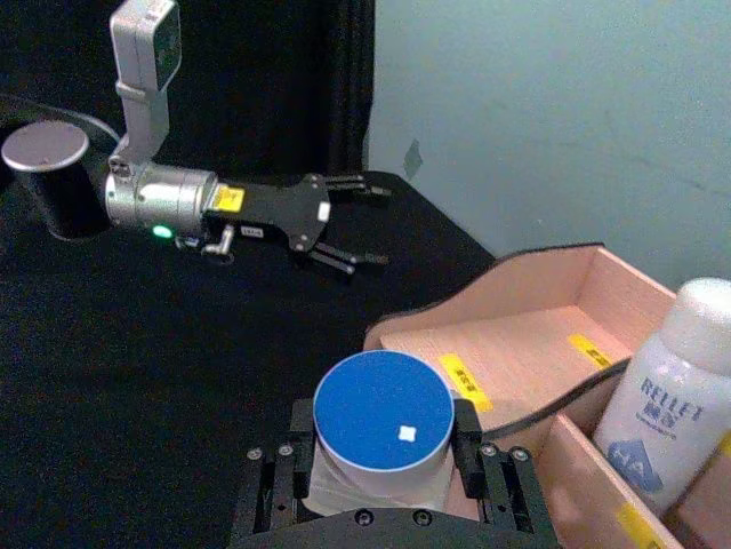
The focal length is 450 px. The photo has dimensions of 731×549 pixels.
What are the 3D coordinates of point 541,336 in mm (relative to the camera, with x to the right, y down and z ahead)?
(132, 45, 330)

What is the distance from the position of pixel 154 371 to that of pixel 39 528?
13.9 centimetres

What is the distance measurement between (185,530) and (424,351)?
187 millimetres

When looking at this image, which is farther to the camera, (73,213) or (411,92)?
(411,92)

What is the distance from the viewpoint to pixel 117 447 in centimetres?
32.1

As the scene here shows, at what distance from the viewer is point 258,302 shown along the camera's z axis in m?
0.48

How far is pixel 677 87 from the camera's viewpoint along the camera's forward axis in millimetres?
357

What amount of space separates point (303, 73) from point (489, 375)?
2.566 ft

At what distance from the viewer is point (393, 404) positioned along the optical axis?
0.15m

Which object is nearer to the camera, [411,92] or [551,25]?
[551,25]

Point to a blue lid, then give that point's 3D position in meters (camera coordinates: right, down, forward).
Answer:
(384,426), at (0.007, 0.049, 0.145)

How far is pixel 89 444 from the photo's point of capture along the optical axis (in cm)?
32.2

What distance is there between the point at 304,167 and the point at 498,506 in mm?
923

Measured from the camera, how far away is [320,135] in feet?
3.15

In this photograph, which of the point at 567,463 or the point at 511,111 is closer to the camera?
the point at 567,463

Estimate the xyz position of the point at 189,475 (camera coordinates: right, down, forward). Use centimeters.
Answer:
(-11.9, 13.7, 30.6)

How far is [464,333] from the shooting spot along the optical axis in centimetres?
32.5

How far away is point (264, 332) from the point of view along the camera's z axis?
44.2cm
